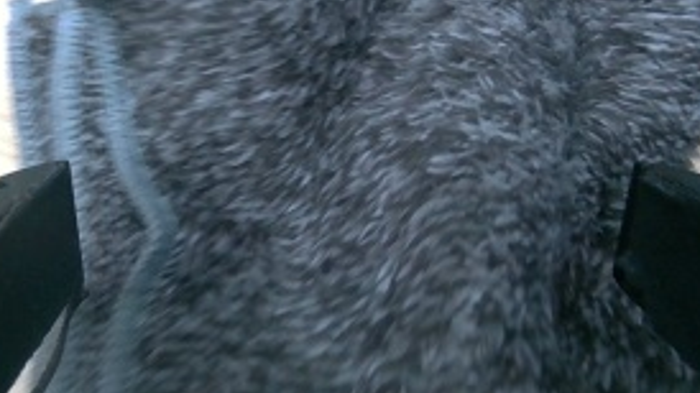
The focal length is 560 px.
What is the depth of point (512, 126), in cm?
9.3
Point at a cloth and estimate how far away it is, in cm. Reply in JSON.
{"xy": [397, 90], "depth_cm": 10.5}
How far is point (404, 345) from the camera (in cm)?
8.2
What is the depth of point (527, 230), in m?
0.083
